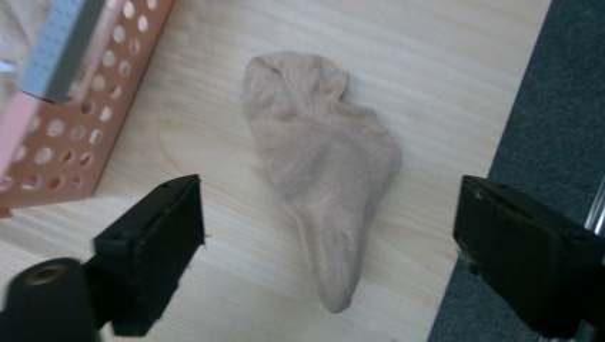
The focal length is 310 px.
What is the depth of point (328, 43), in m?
0.21
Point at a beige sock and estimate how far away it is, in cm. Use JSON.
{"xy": [321, 171], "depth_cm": 20.4}
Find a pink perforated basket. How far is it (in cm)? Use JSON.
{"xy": [107, 91], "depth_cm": 18.0}
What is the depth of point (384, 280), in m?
0.20
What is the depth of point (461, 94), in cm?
20.4
